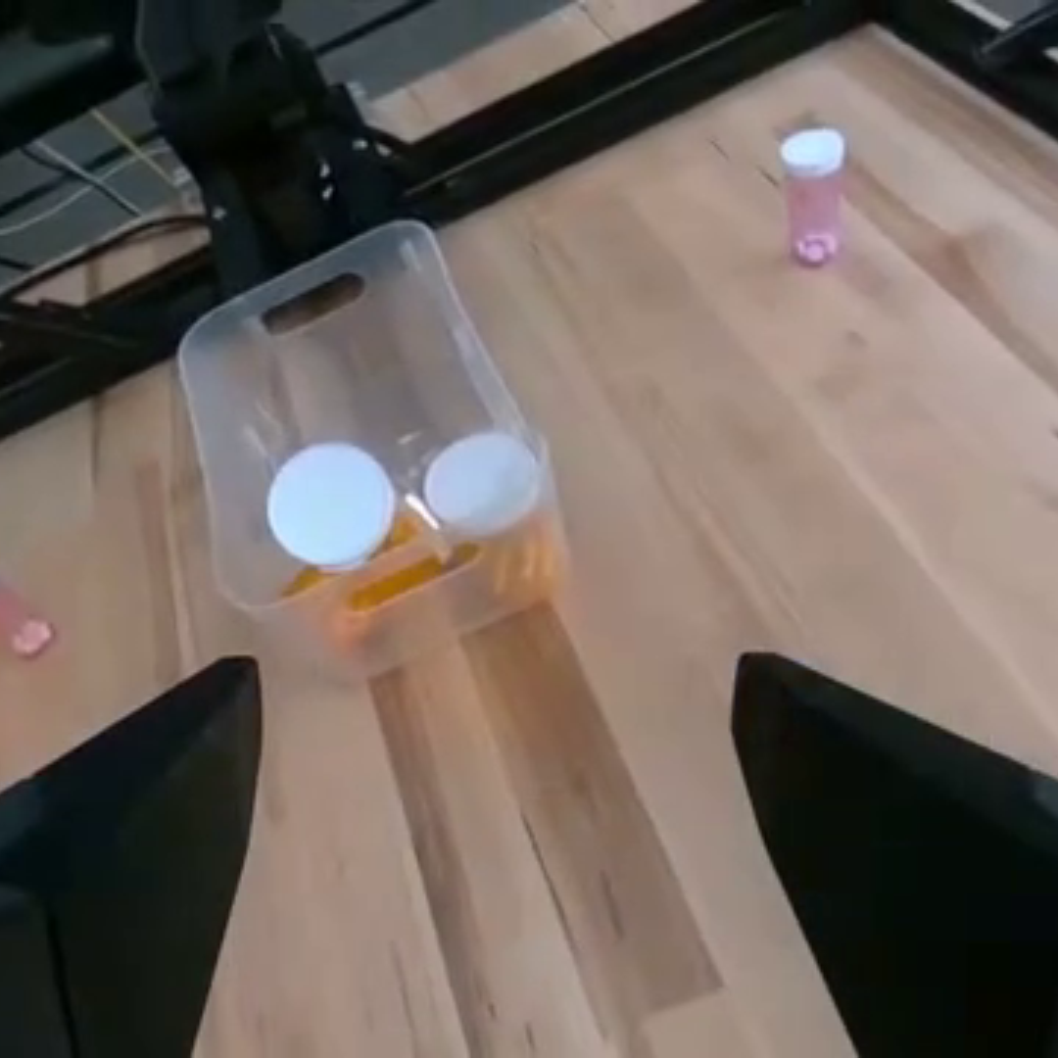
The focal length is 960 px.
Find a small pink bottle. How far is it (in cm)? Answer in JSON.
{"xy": [812, 192], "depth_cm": 44.3}
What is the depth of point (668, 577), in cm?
40.2
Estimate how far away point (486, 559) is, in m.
0.381
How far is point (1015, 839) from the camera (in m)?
0.063
